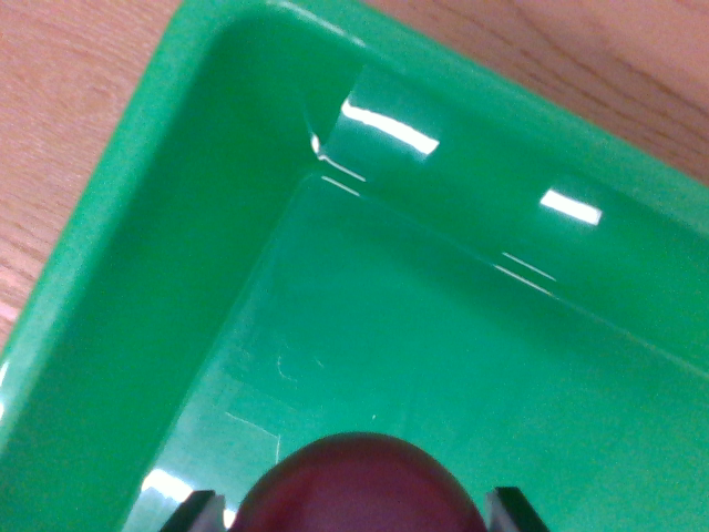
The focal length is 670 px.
1. Relative to the camera, is pixel (267, 436) farther off than the glossy green bin at (144, 255)?
yep
2. Is pixel (377, 463) nearer the camera than pixel (639, 170), or is it the reverse?
pixel (377, 463)
3. What's the camera's distance to pixel (486, 72)? Use millimeters.
162
4. Does the gap between the lens and pixel (451, 98) exceed 300 mm?
nope
5. does pixel (297, 234) exceed 600 mm in distance from the camera
nope
6. How far is pixel (380, 231) from me, looking through this camera? Use millimeters.
291
7. What's the as-the-crow-flies distance from pixel (486, 72) to the glossy green bin at (144, 255)? Use millimeters.
102
8. how far is pixel (267, 436) from pixel (377, 463) in real life
Use millimeters.
183
